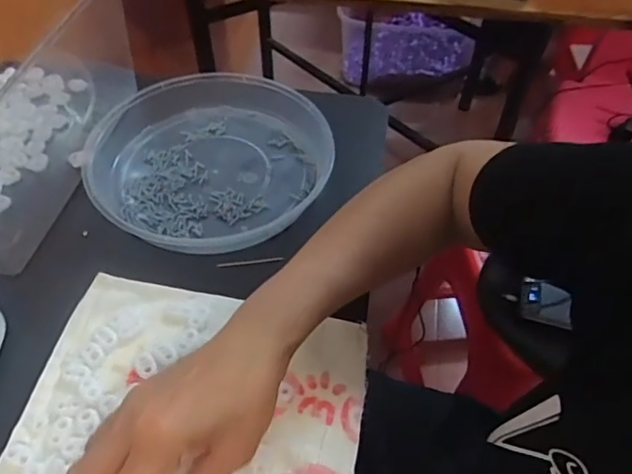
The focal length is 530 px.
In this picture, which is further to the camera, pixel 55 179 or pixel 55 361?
pixel 55 179

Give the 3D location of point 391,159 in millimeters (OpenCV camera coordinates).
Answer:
(236, -241, 1658)

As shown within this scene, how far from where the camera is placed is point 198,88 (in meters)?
0.595

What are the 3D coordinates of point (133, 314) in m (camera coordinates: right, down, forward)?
(-0.149, 0.063, 0.435)

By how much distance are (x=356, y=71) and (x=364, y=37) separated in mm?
161

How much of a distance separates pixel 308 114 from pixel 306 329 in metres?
0.307

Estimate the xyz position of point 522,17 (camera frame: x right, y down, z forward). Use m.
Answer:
(0.315, -0.335, 0.812)

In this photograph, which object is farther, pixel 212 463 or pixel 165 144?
pixel 165 144

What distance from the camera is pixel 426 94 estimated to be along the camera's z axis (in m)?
1.792

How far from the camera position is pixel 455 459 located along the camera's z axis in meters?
0.511

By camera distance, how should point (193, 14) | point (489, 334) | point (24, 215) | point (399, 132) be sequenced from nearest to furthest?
point (24, 215) < point (489, 334) < point (193, 14) < point (399, 132)

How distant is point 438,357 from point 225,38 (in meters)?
1.091

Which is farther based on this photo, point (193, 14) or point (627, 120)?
point (627, 120)

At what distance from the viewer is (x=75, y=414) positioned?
38.4cm

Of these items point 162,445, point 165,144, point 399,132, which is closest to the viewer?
point 162,445

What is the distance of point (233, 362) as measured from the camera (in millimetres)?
306

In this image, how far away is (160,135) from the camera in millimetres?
576

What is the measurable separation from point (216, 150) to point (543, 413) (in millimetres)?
396

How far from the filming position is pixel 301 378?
406mm

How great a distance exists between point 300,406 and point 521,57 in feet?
3.080

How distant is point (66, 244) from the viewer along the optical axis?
49.2cm

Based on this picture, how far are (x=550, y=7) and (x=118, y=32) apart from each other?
0.644 metres

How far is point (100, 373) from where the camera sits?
0.404 metres
